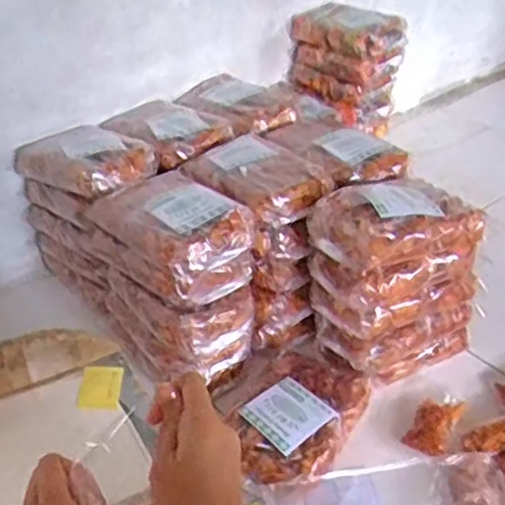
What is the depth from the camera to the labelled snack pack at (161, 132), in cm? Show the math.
Opposite edges: (100, 123), (233, 136)
Physical size parallel to the image plane: about 24.9 cm
Apparent size = sqrt((233 - 100)^2 + (136 - 123)^2) = 134 px
Focal length: about 650 px
Depth = focal length * physical size / apparent size = 650 * 24.9 / 134 = 120.8 cm
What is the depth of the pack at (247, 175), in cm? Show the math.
Opposite edges: (180, 168), (333, 188)
Physical size parallel to the image plane: about 24.7 cm
Apparent size = sqrt((333 - 180)^2 + (188 - 168)^2) = 154 px
Depth = focal length * physical size / apparent size = 650 * 24.7 / 154 = 104.3 cm
